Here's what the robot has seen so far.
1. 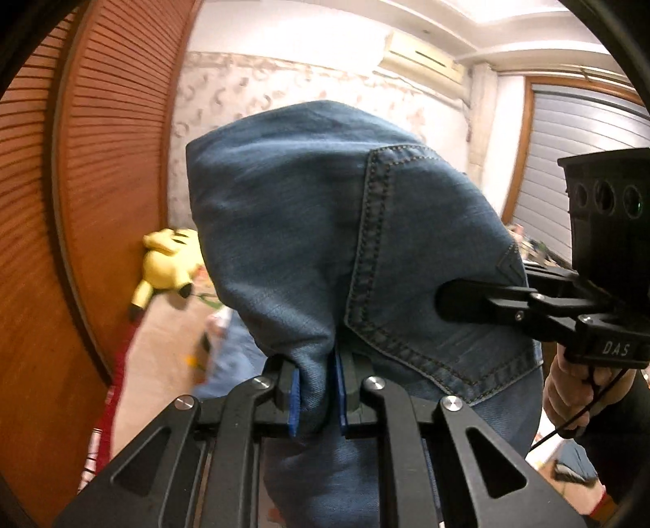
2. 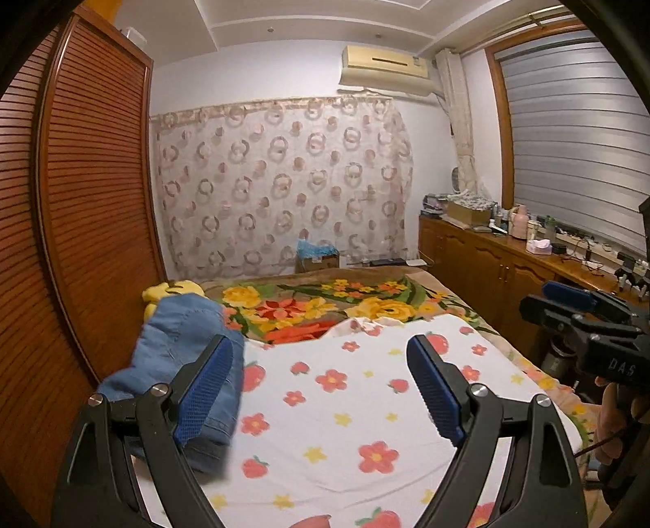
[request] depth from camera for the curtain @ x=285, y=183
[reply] around 2.00m
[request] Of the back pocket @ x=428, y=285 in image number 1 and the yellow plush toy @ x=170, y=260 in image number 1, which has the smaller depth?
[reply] the back pocket
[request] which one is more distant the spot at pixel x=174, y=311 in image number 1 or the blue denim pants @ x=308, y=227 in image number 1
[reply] the spot at pixel x=174, y=311 in image number 1
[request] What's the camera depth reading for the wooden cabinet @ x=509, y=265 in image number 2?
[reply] around 1.26m
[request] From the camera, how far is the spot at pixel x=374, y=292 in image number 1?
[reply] around 0.11m
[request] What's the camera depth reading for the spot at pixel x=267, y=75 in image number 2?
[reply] around 1.66m
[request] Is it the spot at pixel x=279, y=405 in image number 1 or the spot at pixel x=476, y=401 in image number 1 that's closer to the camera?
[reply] the spot at pixel x=279, y=405 in image number 1
